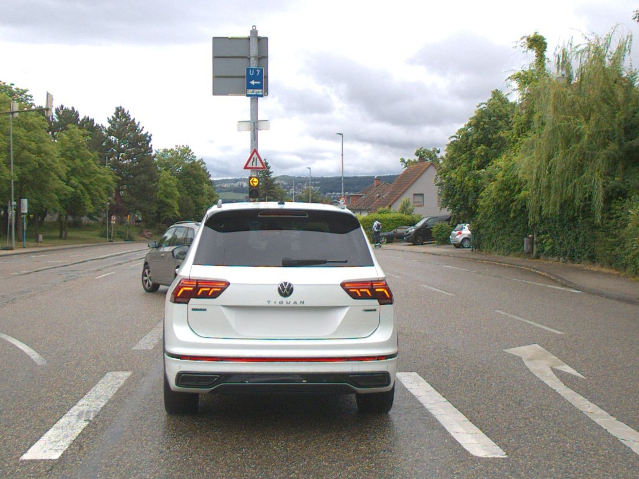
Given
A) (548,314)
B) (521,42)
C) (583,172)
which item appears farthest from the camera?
(521,42)

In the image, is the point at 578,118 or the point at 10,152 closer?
the point at 578,118

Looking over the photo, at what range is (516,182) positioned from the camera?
112 ft

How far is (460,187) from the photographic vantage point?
41318 millimetres

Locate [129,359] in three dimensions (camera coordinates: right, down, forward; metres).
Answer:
(-2.11, 1.27, 8.96)

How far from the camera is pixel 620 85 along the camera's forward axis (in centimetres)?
2610

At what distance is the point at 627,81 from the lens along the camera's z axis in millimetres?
25051

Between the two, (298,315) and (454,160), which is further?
(454,160)

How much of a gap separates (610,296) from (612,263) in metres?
9.28

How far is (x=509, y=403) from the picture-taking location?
718 centimetres

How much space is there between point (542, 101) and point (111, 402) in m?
24.8

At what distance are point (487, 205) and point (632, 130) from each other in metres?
10.9

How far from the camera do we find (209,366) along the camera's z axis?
5.45 meters

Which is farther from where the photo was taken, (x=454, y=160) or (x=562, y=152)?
(x=454, y=160)

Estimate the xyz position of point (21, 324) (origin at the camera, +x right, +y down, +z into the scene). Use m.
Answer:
(-4.59, 1.25, 12.32)

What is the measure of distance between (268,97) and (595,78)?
11.1 m

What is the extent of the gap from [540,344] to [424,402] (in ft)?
13.0

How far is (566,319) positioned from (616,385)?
5.56 m

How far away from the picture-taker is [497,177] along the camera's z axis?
34.6m

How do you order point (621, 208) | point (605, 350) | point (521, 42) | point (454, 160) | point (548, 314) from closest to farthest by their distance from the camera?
point (605, 350), point (548, 314), point (621, 208), point (521, 42), point (454, 160)

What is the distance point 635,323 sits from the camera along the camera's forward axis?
12903mm

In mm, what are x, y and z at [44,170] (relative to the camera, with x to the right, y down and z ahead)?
(-19683, -4735, 57218)

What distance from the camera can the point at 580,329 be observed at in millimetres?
12004
